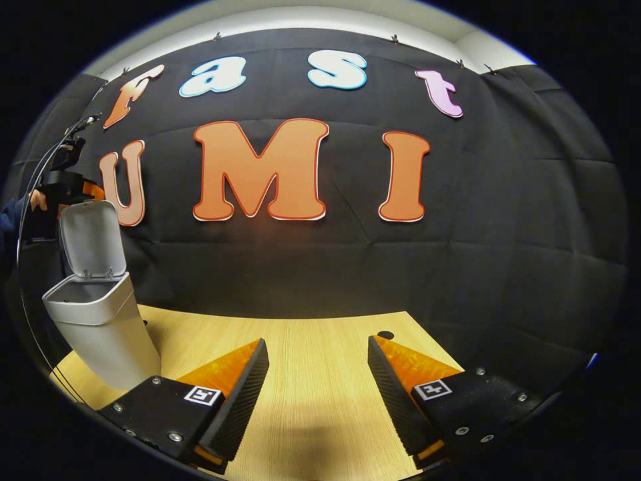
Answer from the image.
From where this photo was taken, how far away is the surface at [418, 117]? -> 47.8 cm.
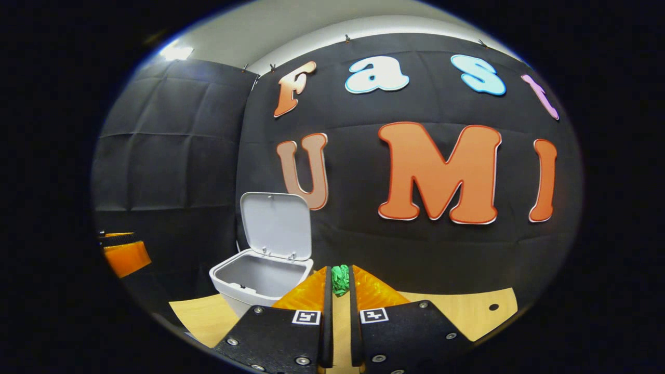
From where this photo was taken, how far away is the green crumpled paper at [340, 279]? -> 12.2 cm.
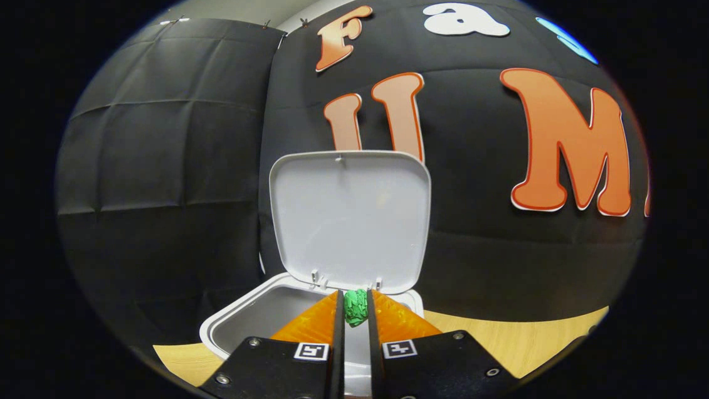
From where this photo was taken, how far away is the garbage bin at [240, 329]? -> 14.7 cm.
